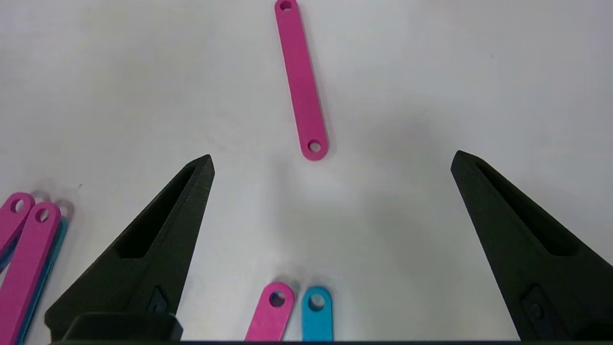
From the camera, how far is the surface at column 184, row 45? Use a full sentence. The surface at column 184, row 45 appears at a camera distance of 23.9cm.
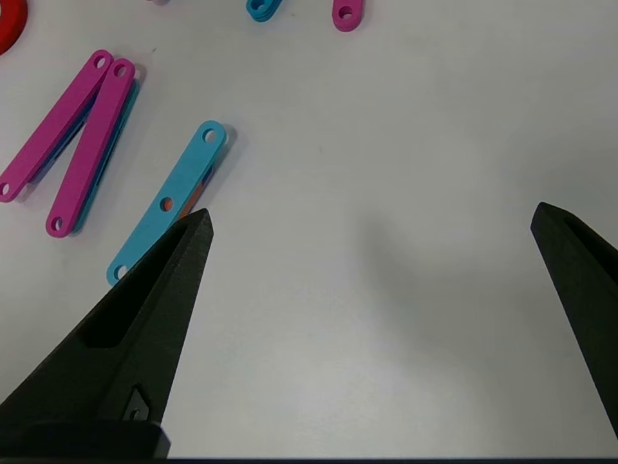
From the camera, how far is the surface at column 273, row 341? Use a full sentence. The surface at column 273, row 341 appears at a camera distance of 23.8cm.
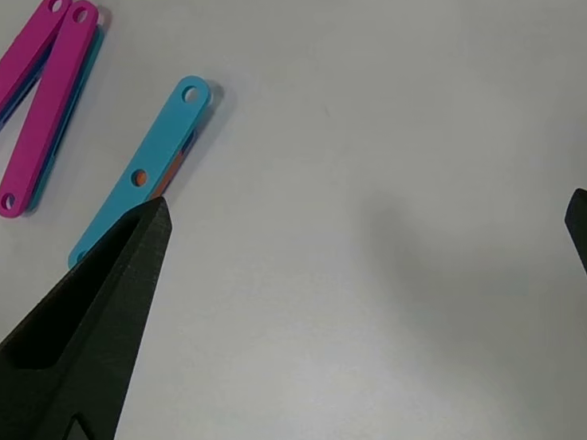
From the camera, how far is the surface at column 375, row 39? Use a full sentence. The surface at column 375, row 39 appears at a camera distance of 25.6cm.
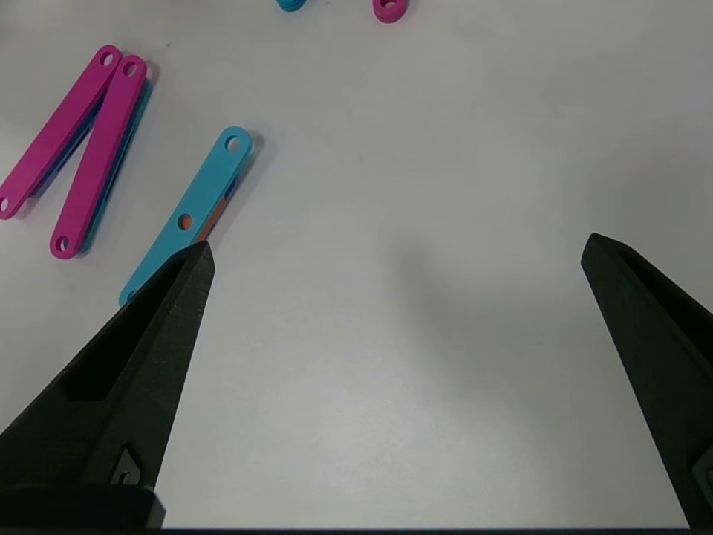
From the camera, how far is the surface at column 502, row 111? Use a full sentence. The surface at column 502, row 111 appears at a camera distance of 24.0cm.
